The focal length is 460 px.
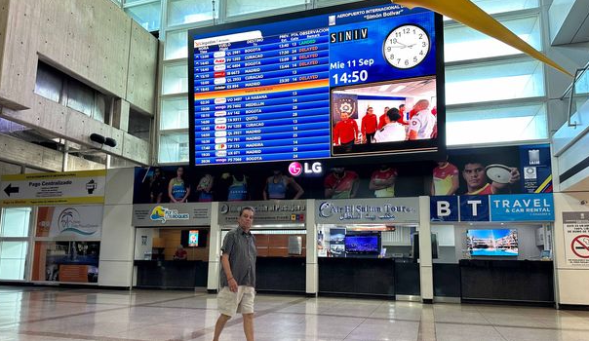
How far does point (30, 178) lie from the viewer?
13897mm

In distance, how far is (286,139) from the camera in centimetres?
987

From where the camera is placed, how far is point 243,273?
4.36 m

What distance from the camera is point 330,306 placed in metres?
9.24

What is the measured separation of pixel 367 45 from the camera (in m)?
9.35

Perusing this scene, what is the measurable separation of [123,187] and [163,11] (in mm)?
5978

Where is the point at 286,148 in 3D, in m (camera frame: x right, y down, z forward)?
(-0.18, -0.47, 9.86)

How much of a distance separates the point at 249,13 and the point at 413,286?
367 inches

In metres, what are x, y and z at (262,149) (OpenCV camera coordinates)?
(-0.69, -0.46, 10.04)

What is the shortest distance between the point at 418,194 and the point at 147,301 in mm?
6617

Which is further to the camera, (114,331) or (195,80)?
(195,80)

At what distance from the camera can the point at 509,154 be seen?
10.5 m

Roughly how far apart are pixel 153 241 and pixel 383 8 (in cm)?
997

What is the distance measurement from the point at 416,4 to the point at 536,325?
6904mm

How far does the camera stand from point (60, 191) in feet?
44.4

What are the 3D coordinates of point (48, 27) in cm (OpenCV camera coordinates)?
(-534, -310, 991)

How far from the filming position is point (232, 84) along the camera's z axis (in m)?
10.4

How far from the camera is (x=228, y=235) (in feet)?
14.7

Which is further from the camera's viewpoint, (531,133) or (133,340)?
(531,133)

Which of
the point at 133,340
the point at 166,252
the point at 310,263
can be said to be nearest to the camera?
the point at 133,340

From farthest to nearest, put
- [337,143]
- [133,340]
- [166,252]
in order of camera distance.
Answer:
[166,252], [337,143], [133,340]

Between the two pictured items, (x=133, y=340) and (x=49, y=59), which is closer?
(x=133, y=340)

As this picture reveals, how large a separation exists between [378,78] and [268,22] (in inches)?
111
